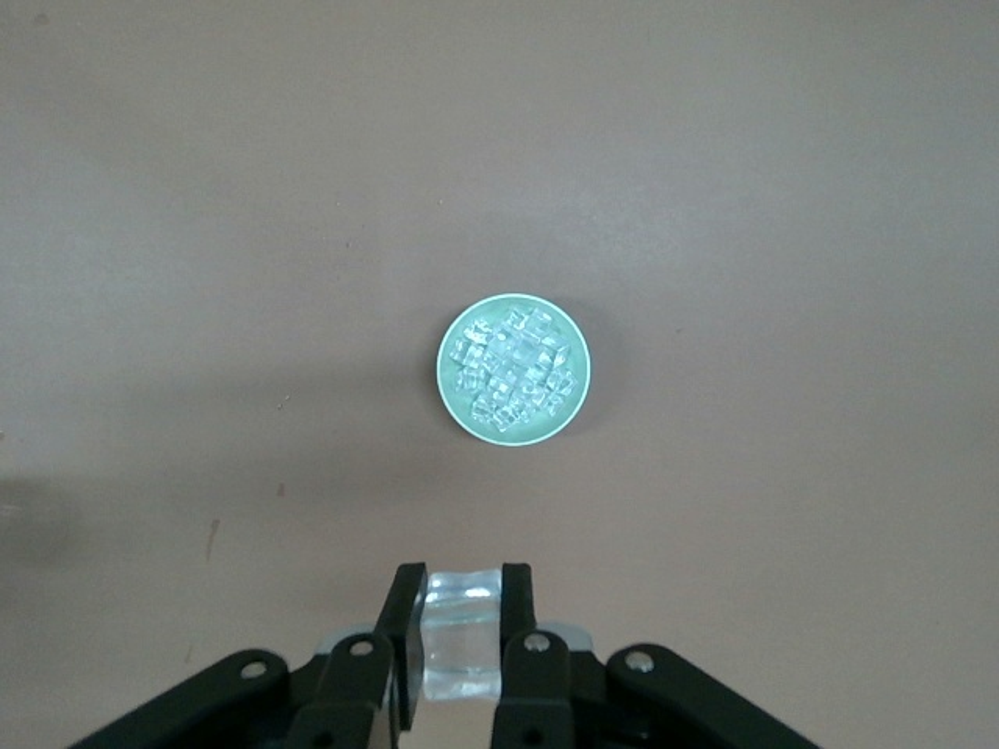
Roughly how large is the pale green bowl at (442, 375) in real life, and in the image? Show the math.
Actual size: about 13.7 cm
Opposite edges: (436, 369), (590, 369)
Size in pixels = 590 - 436 = 154 px
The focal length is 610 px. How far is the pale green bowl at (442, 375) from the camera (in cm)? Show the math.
Distance from the camera = focal length * actual size / size in pixels = 610 * 13.7 / 154 = 54.3 cm
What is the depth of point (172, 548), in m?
0.609
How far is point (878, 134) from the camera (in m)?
0.548
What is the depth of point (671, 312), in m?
0.573
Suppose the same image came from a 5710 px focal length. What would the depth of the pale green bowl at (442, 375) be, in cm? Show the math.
Distance from the camera = focal length * actual size / size in pixels = 5710 * 13.7 / 154 = 508.0 cm
